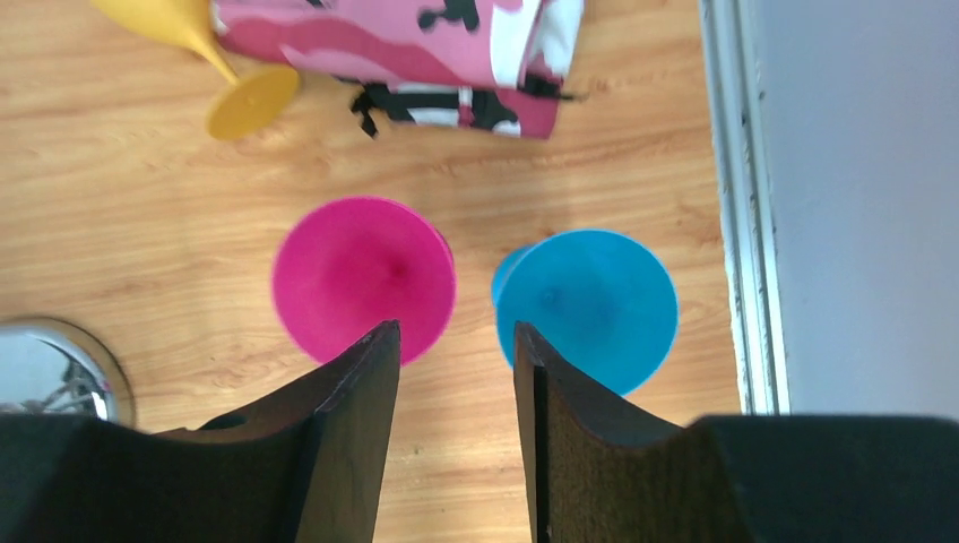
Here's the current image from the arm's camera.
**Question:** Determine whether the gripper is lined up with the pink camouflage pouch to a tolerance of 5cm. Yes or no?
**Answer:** yes

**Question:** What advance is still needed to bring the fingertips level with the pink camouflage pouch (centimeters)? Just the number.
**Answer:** 22.4

